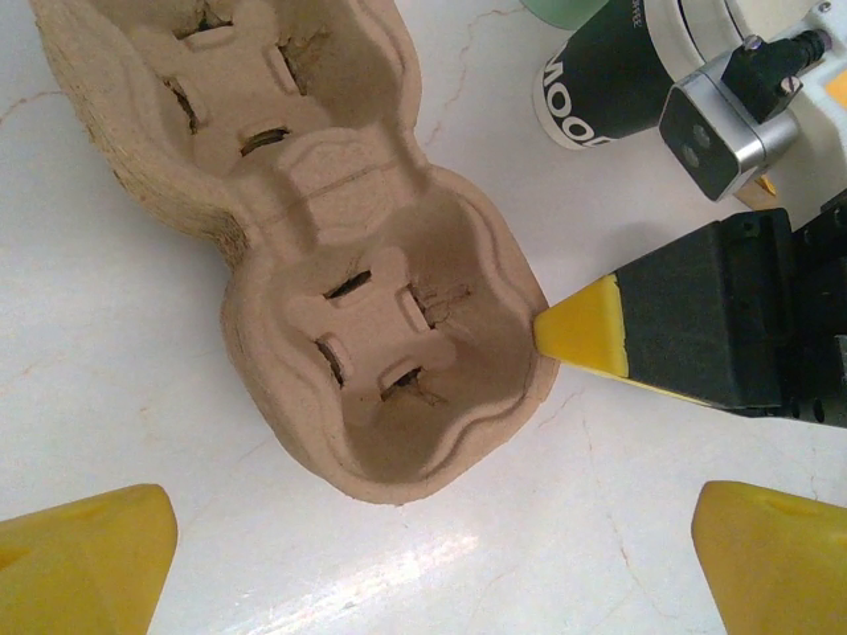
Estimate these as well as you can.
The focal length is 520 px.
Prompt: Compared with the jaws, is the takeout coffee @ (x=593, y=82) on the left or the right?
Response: right

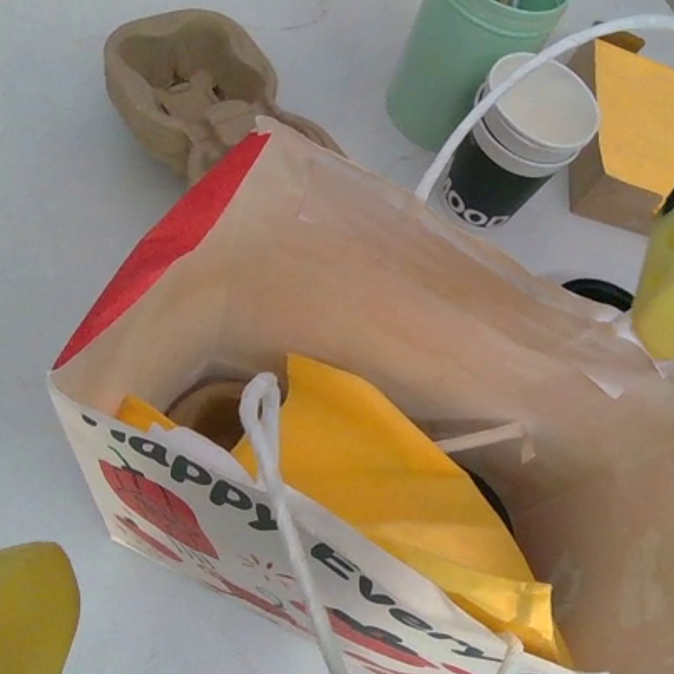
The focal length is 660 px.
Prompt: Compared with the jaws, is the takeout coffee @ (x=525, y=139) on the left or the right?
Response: right

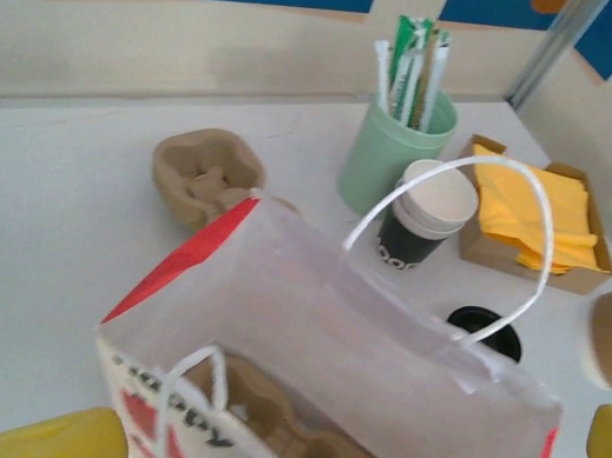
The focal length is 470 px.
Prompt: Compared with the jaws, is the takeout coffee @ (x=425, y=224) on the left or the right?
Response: right

